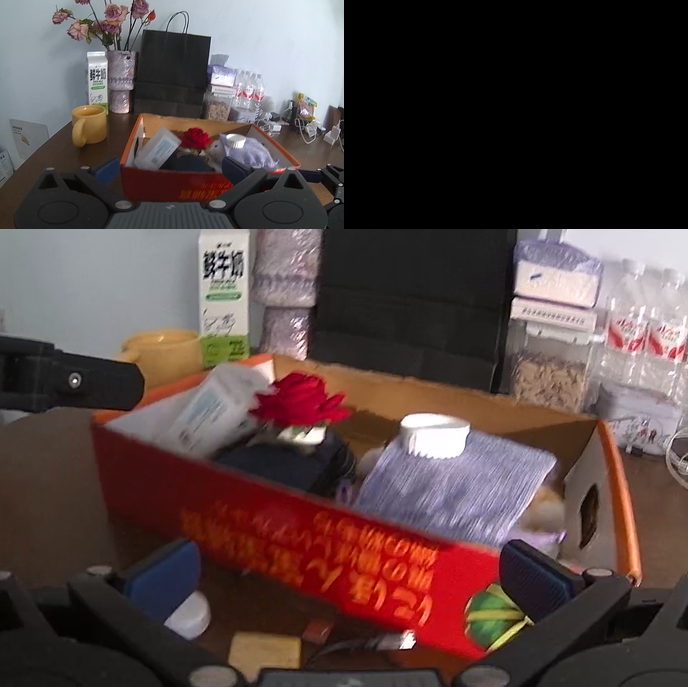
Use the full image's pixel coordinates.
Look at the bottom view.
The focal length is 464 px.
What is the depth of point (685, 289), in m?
0.48
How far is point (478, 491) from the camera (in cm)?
23.0
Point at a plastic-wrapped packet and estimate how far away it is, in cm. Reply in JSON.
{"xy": [214, 415], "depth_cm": 30.3}
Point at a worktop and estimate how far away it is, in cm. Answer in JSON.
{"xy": [8, 502], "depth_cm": 29.4}
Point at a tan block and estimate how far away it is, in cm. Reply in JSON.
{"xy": [265, 651], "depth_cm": 19.4}
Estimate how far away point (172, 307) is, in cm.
89.0
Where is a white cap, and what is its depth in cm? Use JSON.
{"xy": [435, 437], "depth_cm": 26.7}
